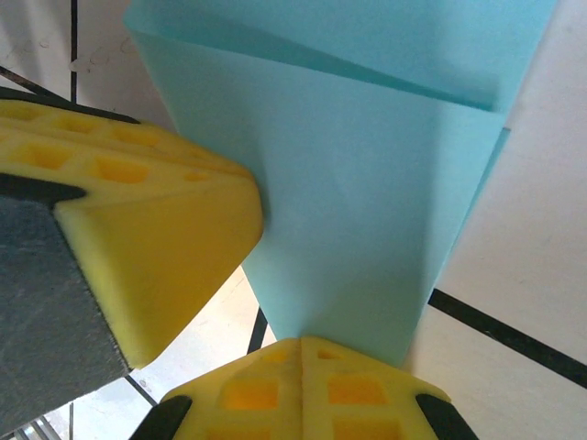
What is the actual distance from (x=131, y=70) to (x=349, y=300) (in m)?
0.093

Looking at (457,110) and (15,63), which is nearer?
(457,110)

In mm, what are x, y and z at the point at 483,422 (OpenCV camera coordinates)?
(38, 40, 72)

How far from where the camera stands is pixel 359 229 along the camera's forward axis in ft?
0.251

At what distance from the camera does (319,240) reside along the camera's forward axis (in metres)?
0.082

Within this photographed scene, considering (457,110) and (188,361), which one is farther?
(188,361)

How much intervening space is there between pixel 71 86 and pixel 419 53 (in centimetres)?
12.3

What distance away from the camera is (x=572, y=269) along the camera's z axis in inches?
2.32

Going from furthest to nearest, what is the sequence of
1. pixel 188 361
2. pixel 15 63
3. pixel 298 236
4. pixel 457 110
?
pixel 15 63
pixel 188 361
pixel 298 236
pixel 457 110

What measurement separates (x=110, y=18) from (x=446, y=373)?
0.133 metres

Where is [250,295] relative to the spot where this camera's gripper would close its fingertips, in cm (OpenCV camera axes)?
(-1.4, -1.4, 0.8)

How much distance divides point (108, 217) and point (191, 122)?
0.144 ft

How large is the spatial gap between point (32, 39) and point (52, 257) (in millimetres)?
131

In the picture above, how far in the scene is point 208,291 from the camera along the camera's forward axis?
74 mm

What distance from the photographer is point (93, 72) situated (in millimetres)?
120

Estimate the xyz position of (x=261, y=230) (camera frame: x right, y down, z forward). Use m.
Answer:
(-0.007, 0.002, 0.084)

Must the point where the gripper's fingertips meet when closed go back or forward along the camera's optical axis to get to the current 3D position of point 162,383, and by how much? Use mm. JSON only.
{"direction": "forward", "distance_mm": 45}

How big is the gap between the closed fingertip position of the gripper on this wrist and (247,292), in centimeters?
2.3

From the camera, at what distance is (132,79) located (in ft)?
0.360

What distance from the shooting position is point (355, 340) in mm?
83

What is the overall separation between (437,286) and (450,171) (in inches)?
0.90

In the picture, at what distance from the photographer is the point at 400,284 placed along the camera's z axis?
75 millimetres

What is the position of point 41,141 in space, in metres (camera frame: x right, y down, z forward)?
(-0.045, -0.015, 0.065)

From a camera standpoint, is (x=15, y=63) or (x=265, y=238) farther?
(x=15, y=63)

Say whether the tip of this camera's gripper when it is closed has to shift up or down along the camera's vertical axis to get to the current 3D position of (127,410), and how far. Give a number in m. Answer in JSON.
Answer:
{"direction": "down", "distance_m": 0.047}

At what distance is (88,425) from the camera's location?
0.613 ft

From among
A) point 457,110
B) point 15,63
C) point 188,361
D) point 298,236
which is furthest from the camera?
point 15,63
